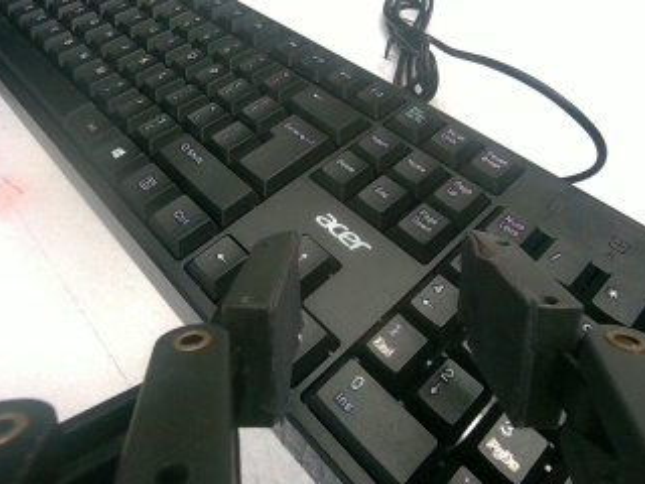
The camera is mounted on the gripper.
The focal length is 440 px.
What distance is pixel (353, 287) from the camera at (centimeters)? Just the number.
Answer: 13.9
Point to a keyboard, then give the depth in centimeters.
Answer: (248, 122), 18.5 centimetres
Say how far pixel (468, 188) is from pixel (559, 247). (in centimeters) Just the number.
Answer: 3.6
